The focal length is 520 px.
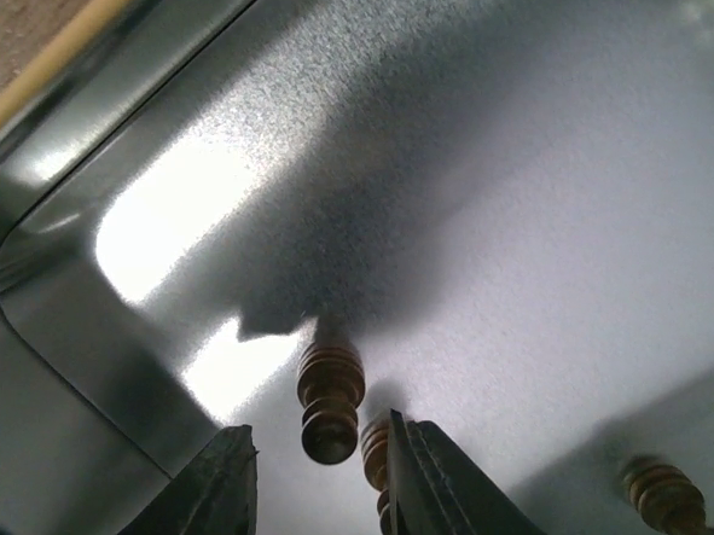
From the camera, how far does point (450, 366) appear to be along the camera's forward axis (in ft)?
0.41

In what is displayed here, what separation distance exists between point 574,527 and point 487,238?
87mm

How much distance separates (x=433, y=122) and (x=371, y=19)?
0.93 inches

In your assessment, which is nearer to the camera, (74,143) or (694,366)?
(74,143)

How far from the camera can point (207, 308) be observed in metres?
0.12

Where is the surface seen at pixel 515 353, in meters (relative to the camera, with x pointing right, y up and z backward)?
(0.038, -0.021, -0.127)

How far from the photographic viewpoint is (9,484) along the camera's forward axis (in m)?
0.10

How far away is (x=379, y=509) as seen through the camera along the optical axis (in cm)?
11.9

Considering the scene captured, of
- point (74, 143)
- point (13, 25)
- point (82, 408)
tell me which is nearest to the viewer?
point (13, 25)

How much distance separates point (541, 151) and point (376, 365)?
0.06m

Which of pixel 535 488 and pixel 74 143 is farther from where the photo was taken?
pixel 535 488

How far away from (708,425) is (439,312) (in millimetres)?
77

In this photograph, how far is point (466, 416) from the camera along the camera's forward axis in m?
0.13

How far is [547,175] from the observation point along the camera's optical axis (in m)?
0.11

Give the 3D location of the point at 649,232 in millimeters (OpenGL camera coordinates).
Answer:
(65, 8, -119)

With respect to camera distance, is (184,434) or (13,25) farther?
(184,434)

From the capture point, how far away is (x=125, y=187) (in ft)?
0.35

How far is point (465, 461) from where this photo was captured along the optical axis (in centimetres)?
7.6

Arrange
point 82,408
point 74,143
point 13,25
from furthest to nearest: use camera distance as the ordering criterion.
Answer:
1. point 82,408
2. point 74,143
3. point 13,25

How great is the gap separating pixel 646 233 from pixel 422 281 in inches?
2.00

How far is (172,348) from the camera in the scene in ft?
0.40

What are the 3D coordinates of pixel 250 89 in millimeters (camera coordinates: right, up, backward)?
(-22, 36, -104)

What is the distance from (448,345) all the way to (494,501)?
6.2cm
